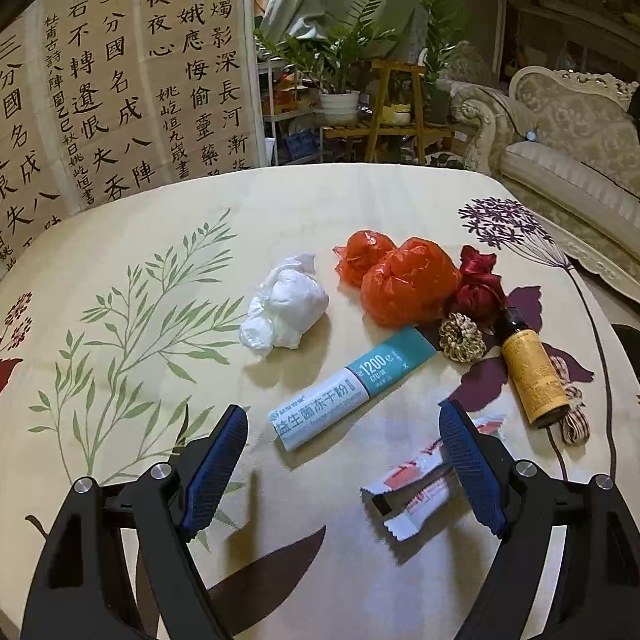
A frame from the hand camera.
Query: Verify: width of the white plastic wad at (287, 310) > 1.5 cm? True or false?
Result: true
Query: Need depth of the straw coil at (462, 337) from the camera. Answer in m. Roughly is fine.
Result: about 0.15 m
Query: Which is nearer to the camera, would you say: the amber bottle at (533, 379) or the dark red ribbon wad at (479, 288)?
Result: the amber bottle
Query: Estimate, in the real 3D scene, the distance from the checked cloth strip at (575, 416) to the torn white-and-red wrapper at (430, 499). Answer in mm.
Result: about 90 mm
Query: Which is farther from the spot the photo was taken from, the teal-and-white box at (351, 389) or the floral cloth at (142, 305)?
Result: the floral cloth
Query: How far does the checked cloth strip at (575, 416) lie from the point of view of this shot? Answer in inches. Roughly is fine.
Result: about 5 in
